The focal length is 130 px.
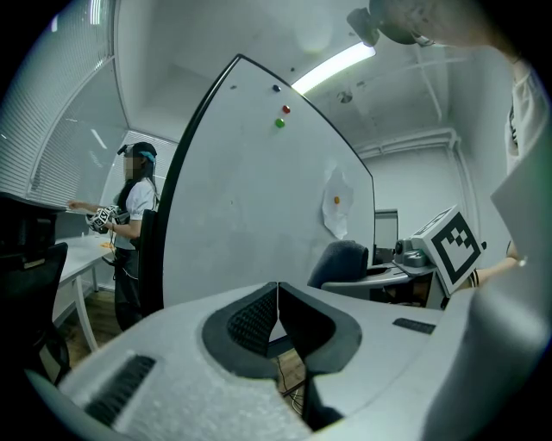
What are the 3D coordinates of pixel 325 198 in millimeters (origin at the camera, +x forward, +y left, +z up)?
(450, -176, 85)

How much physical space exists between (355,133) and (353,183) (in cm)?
264.7

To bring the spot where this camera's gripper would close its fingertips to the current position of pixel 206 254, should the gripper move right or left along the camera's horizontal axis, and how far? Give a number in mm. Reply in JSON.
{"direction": "left", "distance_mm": 137}

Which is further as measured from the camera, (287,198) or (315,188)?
(315,188)

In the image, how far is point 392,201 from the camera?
1813mm

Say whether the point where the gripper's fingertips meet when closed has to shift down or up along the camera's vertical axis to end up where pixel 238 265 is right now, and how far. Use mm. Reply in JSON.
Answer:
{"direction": "down", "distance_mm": 38}

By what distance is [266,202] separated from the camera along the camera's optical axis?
304mm

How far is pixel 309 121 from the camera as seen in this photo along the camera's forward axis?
428mm

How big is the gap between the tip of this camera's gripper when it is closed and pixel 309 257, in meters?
0.30

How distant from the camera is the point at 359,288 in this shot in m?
0.12

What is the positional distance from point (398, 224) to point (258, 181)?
2544 mm

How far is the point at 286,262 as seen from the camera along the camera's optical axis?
1.093 ft

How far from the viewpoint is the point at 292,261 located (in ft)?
1.13

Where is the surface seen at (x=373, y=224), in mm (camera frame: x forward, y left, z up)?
(881, -759, -19)

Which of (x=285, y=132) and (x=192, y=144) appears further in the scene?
(x=285, y=132)

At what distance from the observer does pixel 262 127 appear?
30.2 cm

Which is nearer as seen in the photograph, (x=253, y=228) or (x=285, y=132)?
(x=253, y=228)

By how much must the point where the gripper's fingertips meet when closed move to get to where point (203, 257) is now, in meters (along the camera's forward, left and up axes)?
(0.106, 0.143, -0.011)

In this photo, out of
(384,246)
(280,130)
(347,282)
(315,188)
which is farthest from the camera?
(384,246)

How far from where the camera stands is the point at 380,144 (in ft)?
5.37

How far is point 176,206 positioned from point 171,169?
0.07m

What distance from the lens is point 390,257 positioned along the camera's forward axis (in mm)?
1780

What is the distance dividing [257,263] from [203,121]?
0.33 metres

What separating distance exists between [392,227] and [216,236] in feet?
8.79

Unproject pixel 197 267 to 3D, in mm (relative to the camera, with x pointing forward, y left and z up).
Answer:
(207, 144, -83)

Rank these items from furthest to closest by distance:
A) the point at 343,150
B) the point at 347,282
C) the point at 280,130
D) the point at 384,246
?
1. the point at 384,246
2. the point at 343,150
3. the point at 280,130
4. the point at 347,282

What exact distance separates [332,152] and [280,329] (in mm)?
689
